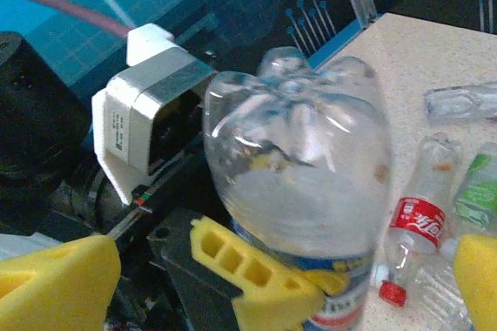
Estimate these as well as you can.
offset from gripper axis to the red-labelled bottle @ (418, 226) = Right by 16.7 cm, then down by 22.2 cm
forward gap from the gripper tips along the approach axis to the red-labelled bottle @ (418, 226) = 24.9 cm
